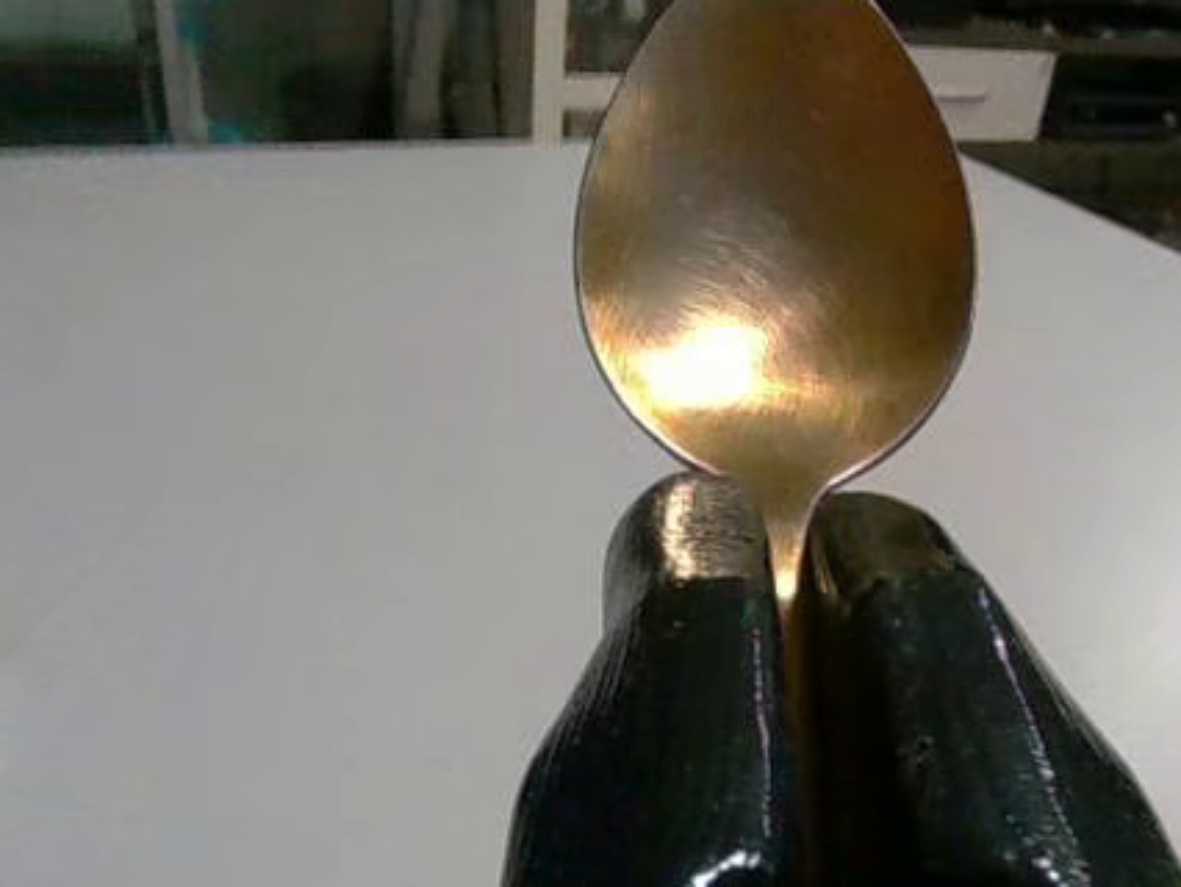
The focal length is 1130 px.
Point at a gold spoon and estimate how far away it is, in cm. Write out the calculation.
Position in the image: (772, 259)
Endpoints: (642, 423), (970, 255)
Span in the image = √((970 − 642)² + (423 − 255)²) = 369 px
Physical span ≈ 4.0 cm
Depth = focal length × physical span ÷ span in the image = 1130 × 4.0 ÷ 369 = 12.2 cm
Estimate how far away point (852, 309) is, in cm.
12.0
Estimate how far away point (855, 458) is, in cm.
11.6
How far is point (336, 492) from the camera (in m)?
0.37
